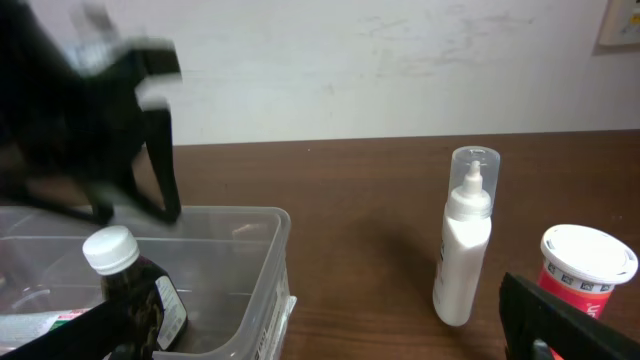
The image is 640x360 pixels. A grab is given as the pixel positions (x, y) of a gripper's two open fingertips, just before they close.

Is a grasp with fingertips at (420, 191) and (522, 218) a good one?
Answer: Yes

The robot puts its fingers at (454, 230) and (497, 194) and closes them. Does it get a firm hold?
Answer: Yes

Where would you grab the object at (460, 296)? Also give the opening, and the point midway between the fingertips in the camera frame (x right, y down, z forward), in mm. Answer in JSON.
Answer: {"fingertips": [[428, 203], [509, 206]], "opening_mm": 54, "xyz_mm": [108, 19, 230]}

